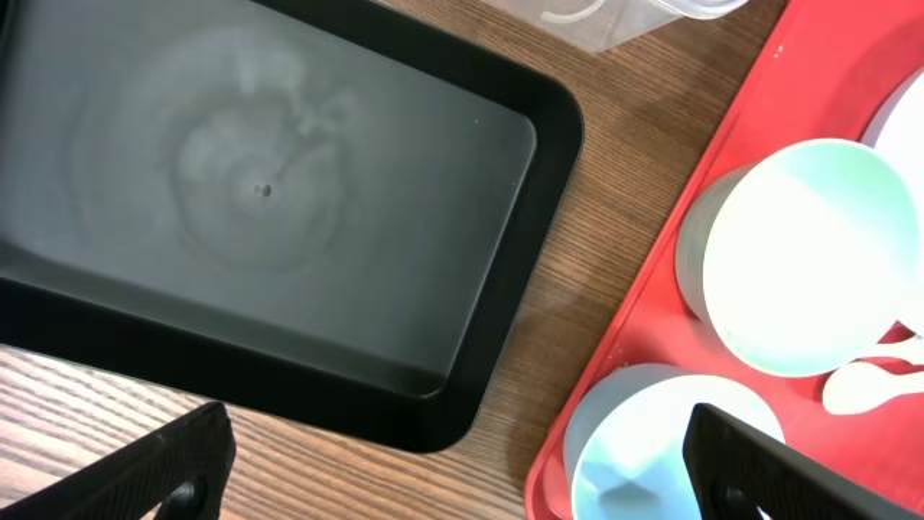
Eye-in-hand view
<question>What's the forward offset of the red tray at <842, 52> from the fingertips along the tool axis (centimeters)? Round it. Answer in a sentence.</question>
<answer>Ignoring sideways offset, the red tray at <842, 52> is ahead of the fingertips along the tool axis by 22 cm.</answer>
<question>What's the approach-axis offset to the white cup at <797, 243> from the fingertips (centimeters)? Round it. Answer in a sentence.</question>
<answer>In the gripper's forward direction, the gap from the tips to the white cup at <797, 243> measures 18 cm.</answer>
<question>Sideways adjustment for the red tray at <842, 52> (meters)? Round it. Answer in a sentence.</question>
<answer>The sideways correction needed to align the end effector with the red tray at <842, 52> is 0.22 m to the right.</answer>
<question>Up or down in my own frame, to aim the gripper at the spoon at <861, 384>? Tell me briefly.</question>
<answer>Go down.</answer>
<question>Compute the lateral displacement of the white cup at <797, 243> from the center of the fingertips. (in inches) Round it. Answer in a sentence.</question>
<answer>The off-center distance of the white cup at <797, 243> from the gripper centerline is 8 in to the right.</answer>
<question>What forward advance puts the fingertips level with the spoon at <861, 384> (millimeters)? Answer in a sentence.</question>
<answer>To be level with the spoon at <861, 384>, the gripper must still advance 158 mm.</answer>
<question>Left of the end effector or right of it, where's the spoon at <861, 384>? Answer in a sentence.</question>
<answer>To bring the tool in line with the spoon at <861, 384>, nudge it right.</answer>
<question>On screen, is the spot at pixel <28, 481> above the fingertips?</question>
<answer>No.</answer>
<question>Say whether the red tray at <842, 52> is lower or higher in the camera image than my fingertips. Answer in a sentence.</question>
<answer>The red tray at <842, 52> is higher in the camera image.</answer>
